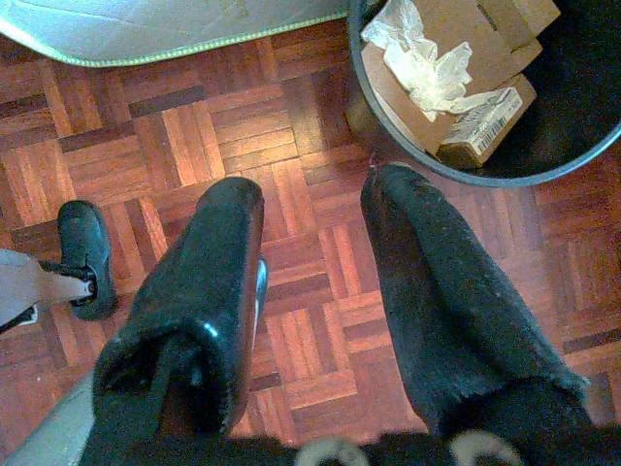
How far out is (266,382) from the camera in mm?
699

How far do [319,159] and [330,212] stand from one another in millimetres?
90

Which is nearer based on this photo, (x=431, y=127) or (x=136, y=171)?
(x=431, y=127)

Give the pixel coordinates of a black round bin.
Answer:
(466, 167)

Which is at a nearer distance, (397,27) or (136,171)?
(397,27)

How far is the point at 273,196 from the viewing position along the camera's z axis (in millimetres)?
662

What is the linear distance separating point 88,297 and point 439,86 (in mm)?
605

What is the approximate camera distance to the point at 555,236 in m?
0.694

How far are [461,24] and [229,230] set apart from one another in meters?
0.538

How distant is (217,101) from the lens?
0.638 metres

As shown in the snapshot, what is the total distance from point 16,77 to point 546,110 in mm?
774

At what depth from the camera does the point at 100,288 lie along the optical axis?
2.039 ft

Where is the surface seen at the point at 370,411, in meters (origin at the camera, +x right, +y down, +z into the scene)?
(0.110, 0.327, 0.701)

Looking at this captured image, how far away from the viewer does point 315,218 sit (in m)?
0.669

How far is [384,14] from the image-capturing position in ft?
1.586

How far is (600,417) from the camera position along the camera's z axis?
0.729 metres

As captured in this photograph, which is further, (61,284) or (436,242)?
(61,284)

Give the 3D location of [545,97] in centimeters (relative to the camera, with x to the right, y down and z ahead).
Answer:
(28.6, -15.9, 46.8)
